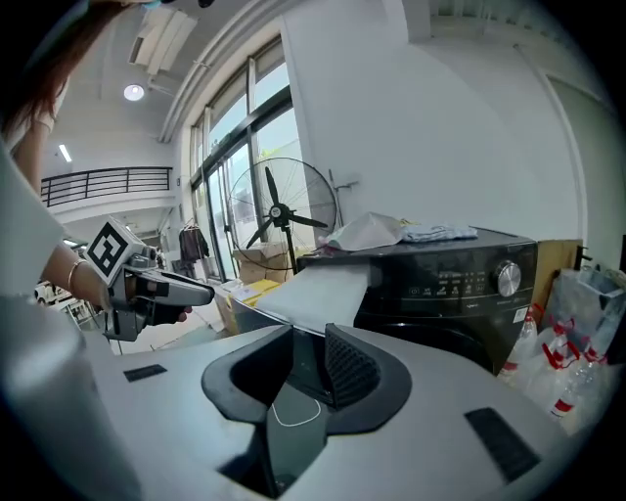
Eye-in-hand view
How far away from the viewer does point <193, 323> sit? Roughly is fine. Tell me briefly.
About 1534 mm from the camera.
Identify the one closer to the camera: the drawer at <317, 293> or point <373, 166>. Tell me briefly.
It's the drawer at <317, 293>.
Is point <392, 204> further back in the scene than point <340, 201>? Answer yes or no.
no
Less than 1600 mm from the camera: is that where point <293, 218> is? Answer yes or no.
yes
